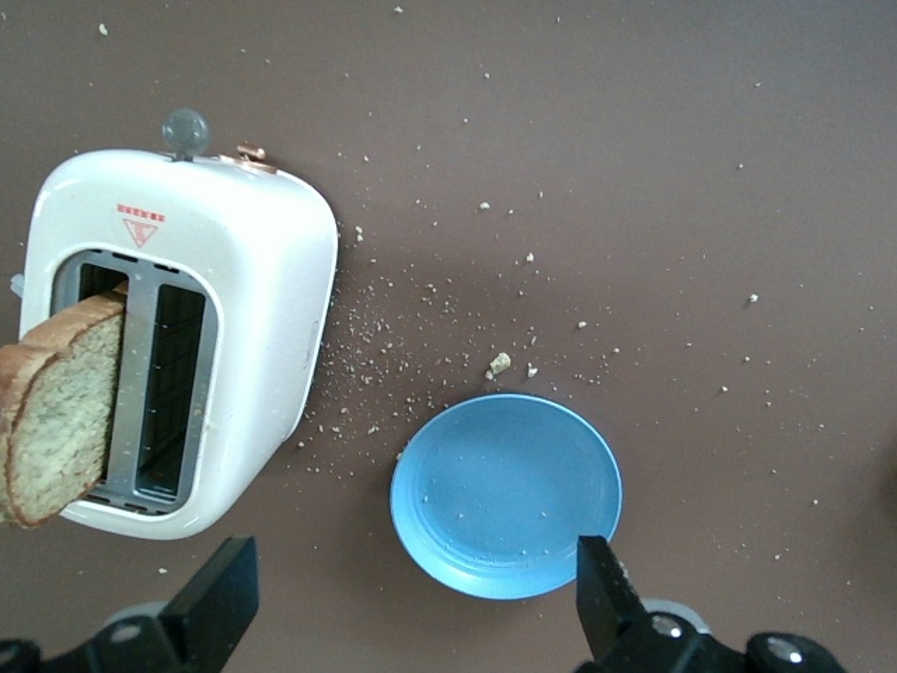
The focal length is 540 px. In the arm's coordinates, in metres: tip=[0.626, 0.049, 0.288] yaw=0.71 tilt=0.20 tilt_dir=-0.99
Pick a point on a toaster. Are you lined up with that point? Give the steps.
Toaster: at (219, 244)
Where the gripper would land: (449, 316)
Offset right in the image: about -0.109 m
Offset up in the image: about 0.078 m
Image right, in the arm's axes = (cos(yaw), sin(yaw)) = (cos(0.71), sin(0.71)) = (0.758, 0.652)
Image up, in the arm's axes = (-sin(yaw), cos(yaw)) = (-0.652, 0.758)
Move = offset right * image right + offset up * image up = -0.109 * (0.758, 0.652) + 0.078 * (-0.652, 0.758) = (-0.133, -0.012) m
New position = tip + move = (0.626, 0.049) + (-0.133, -0.012) = (0.493, 0.037) m
Distance to move = sqrt((-0.133)^2 + (-0.012)^2) = 0.134 m
Lined up (within 0.02 m)? 0.134 >= 0.02, so no
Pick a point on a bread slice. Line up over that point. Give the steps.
Bread slice: at (60, 372)
Where the gripper would land: (449, 316)
Offset right in the image: about -0.176 m
Offset up in the image: about 0.024 m, after correcting for the viewing angle (in raw pixels, the point is below the landing spot)
Image right, in the arm's axes = (cos(yaw), sin(yaw)) = (cos(0.71), sin(0.71)) = (0.758, 0.652)
Image up, in the arm's axes = (-sin(yaw), cos(yaw)) = (-0.652, 0.758)
Move = offset right * image right + offset up * image up = -0.176 * (0.758, 0.652) + 0.024 * (-0.652, 0.758) = (-0.149, -0.097) m
New position = tip + move = (0.626, 0.049) + (-0.149, -0.097) = (0.477, -0.048) m
Distance to move = sqrt((-0.149)^2 + (-0.097)^2) = 0.178 m
Lined up to begin with (within 0.02 m)? 0.178 >= 0.02, so no
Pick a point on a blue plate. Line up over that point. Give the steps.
Blue plate: at (506, 477)
Where the gripper would land: (449, 316)
Offset right in the image: about 0.047 m
Offset up in the image: about -0.143 m
Image right, in the arm's axes = (cos(yaw), sin(yaw)) = (cos(0.71), sin(0.71)) = (0.758, 0.652)
Image up, in the arm's axes = (-sin(yaw), cos(yaw)) = (-0.652, 0.758)
Move = offset right * image right + offset up * image up = 0.047 * (0.758, 0.652) + (-0.143) * (-0.652, 0.758) = (0.129, -0.078) m
New position = tip + move = (0.626, 0.049) + (0.129, -0.078) = (0.755, -0.029) m
Distance to move = sqrt(0.129^2 + (-0.078)^2) = 0.151 m
Lined up to begin with (within 0.02 m)? 0.151 >= 0.02, so no
